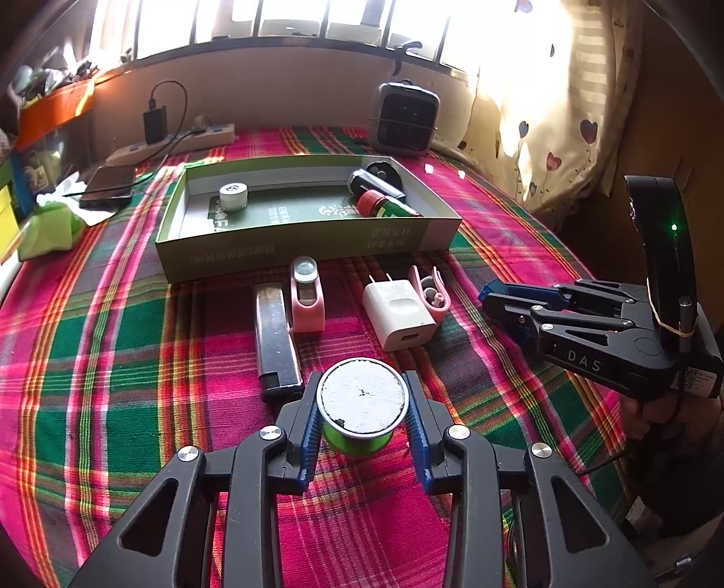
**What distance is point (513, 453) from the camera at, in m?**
Around 0.067 metres.

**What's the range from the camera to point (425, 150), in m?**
Approximately 0.437 metres.

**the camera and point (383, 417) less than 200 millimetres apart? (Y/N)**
Y

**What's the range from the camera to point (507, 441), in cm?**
About 13.2 centimetres.

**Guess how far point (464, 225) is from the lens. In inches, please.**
It's roughly 11.5 inches from the lens.

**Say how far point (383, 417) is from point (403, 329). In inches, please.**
Looks like 2.7 inches.

